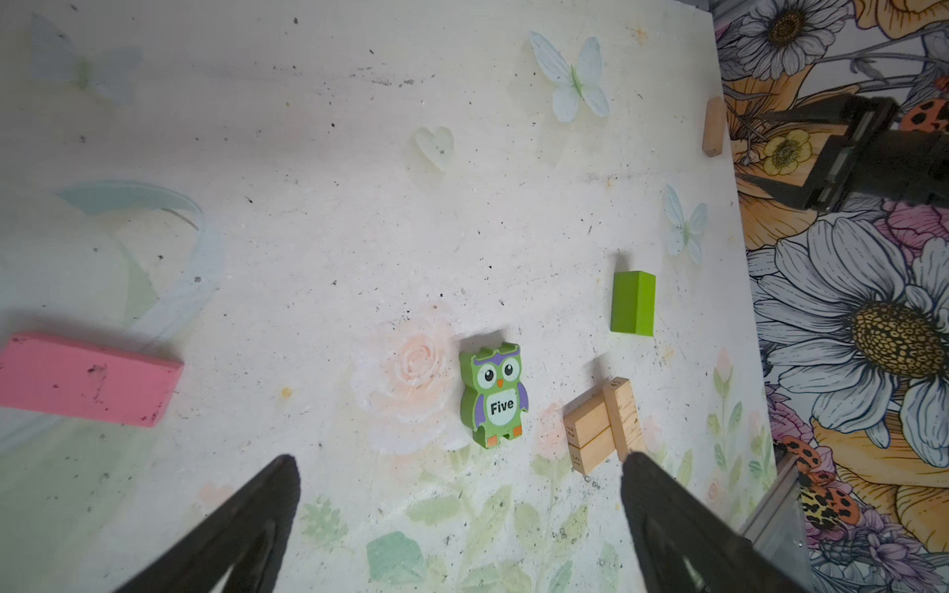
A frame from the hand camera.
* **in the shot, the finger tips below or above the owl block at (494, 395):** Below
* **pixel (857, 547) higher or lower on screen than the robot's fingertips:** Lower
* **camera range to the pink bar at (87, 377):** 15.4 centimetres
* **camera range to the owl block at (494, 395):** 26.0 centimetres
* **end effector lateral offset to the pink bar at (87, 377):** 17.2 centimetres left
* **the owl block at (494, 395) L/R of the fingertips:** Right
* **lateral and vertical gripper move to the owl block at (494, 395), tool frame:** 2.7 centimetres right, 10.0 centimetres down
